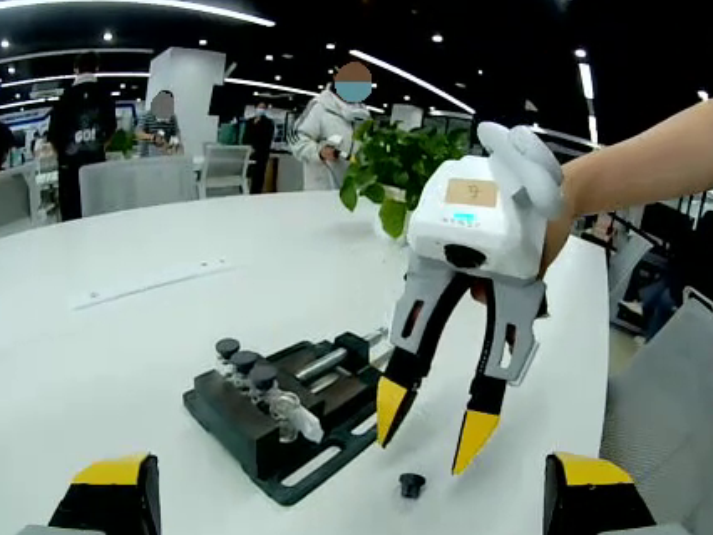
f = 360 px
the spot at pixel <626, 315> depth (cm)	220
range to the spot at pixel <218, 67> (cm)	450
depth order the spot at pixel <447, 101> vs the spot at pixel <367, 122> - farther	spot at pixel <447, 101>
nearer of the spot at pixel <360, 188> and the spot at pixel <558, 470>	spot at pixel <558, 470>
the spot at pixel <427, 91> depth estimate (cm)	509
the spot at pixel <218, 67> to the spot at pixel <427, 91> straight line (cm)	325
